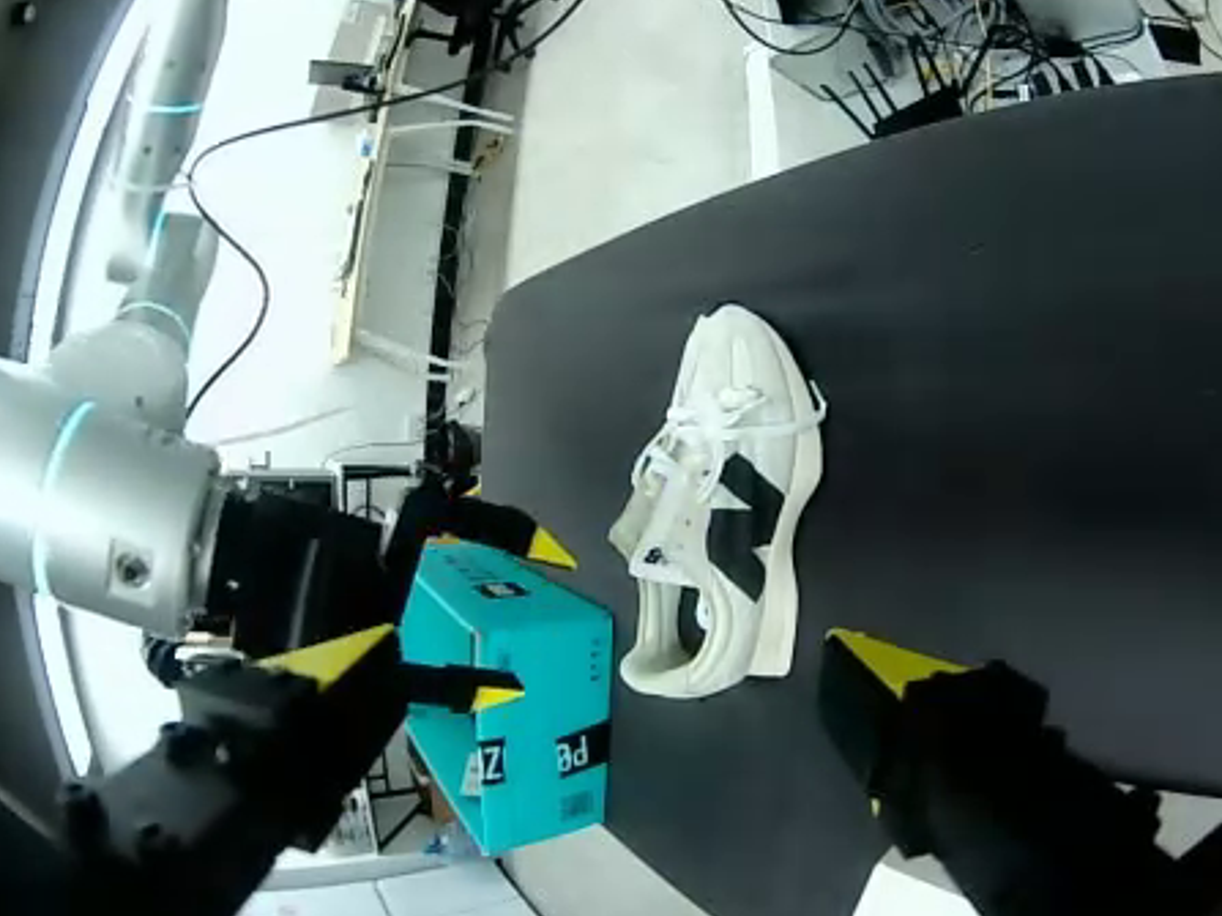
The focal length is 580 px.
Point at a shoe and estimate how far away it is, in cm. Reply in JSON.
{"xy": [728, 477], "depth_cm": 38.0}
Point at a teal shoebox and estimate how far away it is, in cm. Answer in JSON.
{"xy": [520, 766], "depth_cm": 52.9}
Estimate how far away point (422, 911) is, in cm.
223.4
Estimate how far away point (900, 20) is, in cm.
79.0
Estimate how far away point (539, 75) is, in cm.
264.1
